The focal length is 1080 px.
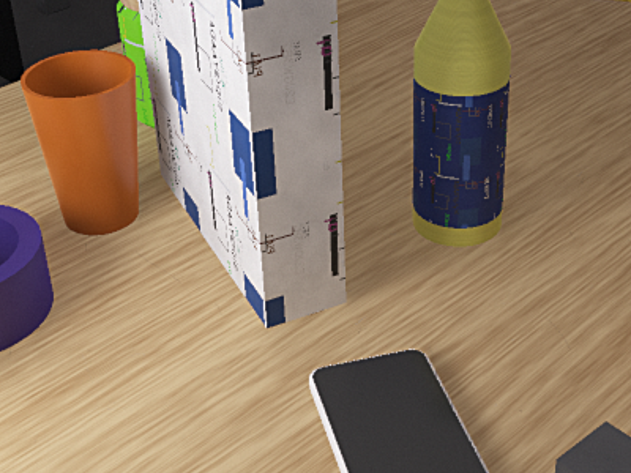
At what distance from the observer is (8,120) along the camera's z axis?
0.920 m

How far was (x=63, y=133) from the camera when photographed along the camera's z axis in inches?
28.10

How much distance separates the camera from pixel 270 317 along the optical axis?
26.49 inches

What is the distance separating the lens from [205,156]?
69.9 centimetres

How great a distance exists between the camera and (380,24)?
41.66 inches

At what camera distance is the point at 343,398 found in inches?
24.08

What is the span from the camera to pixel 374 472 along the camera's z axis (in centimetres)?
56.6

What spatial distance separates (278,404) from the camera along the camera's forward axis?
2.039ft

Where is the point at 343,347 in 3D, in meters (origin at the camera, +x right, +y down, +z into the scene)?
(0.017, 0.067, 0.660)

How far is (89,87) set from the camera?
77.0 cm
